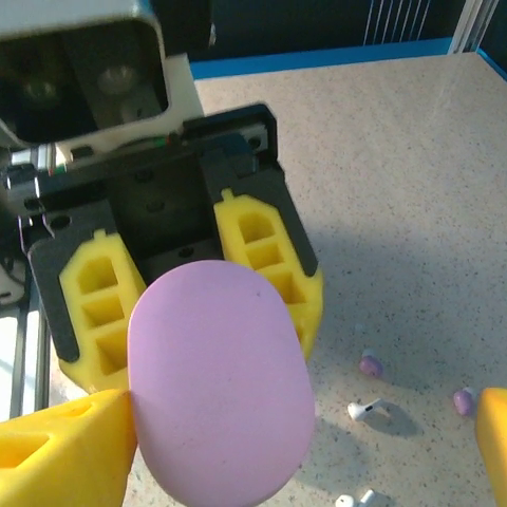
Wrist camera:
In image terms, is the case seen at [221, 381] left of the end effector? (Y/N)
Y
